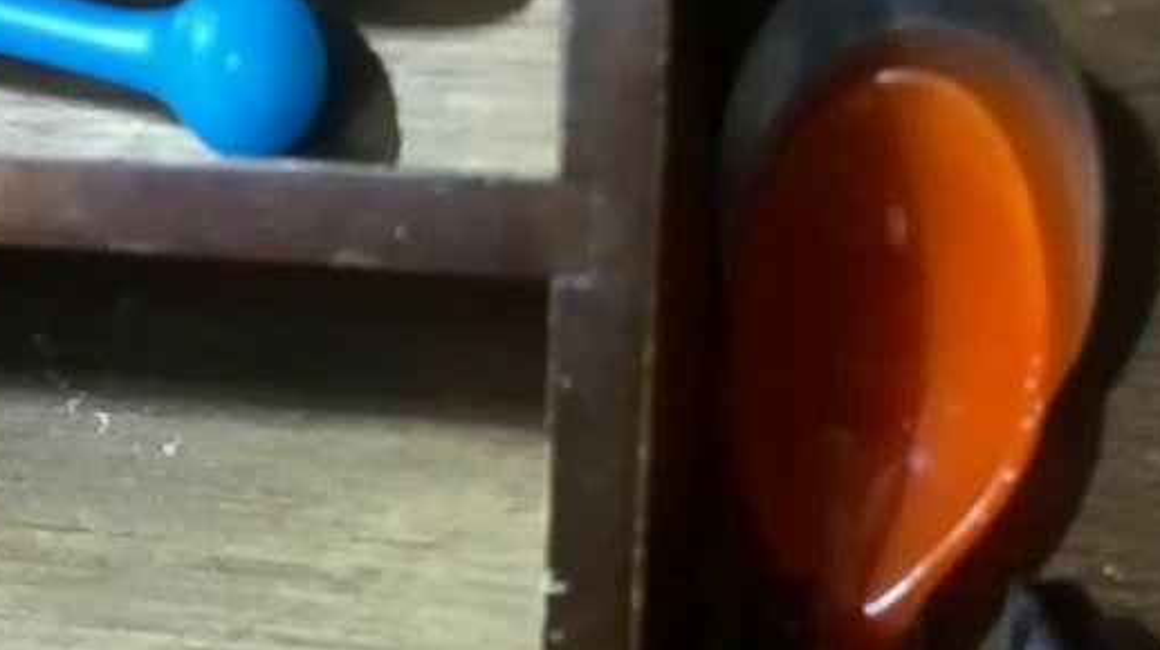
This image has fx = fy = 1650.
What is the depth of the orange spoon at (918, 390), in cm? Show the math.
Physical span ≈ 3.3 cm
Endpoints: (728, 390), (1057, 390)
Span in pixels = 1057 − 728 = 329 px
Depth = focal length × physical span ÷ span in pixels = 1650 × 3.3 ÷ 329 = 16.6 cm
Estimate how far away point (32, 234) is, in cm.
14.8
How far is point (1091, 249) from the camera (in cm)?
16.6
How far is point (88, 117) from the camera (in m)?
0.190
